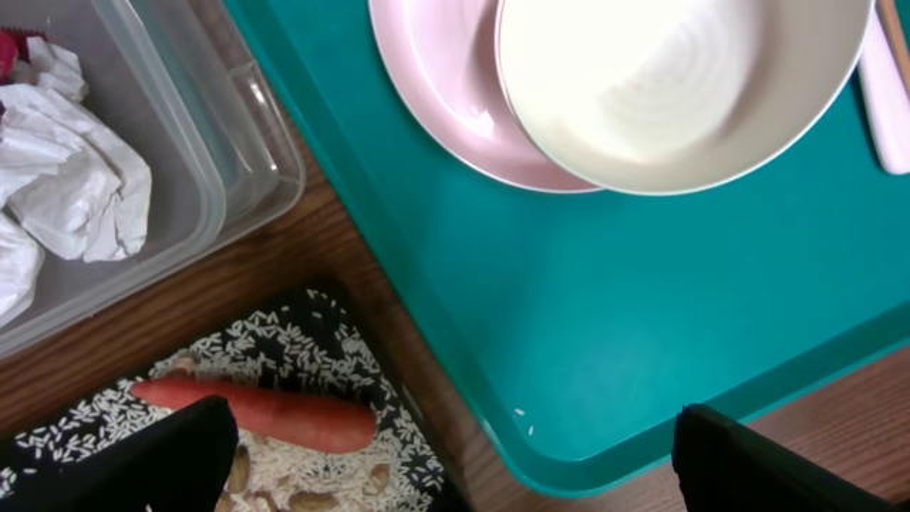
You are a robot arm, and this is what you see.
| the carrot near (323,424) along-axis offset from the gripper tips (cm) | 11.2 |
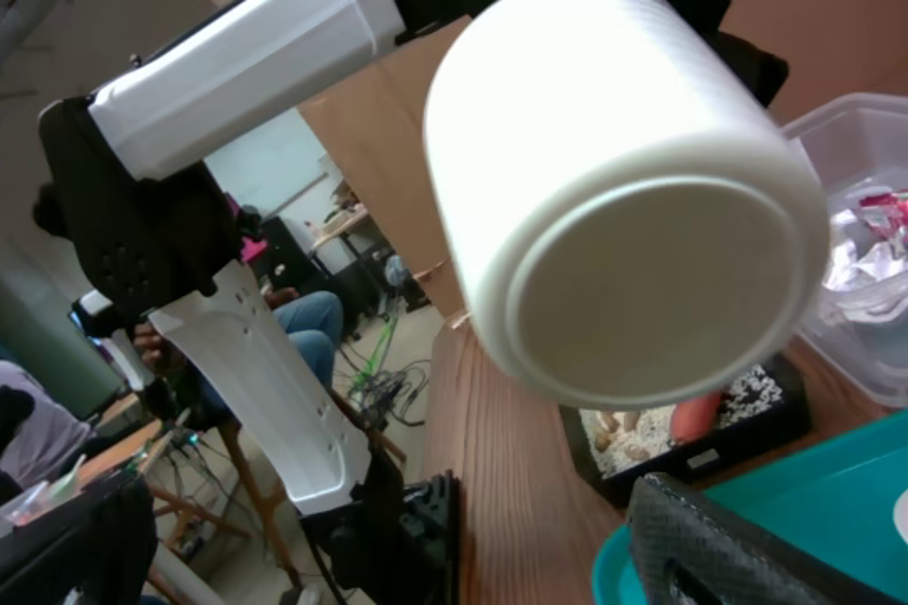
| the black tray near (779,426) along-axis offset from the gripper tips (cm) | 26.5 |
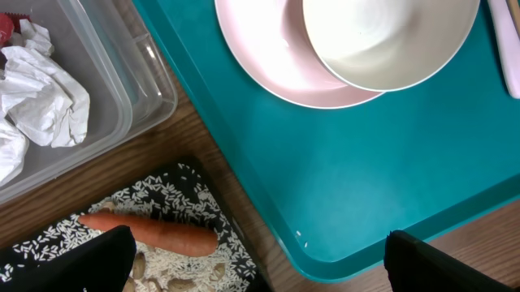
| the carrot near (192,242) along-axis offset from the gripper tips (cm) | 11.0 |
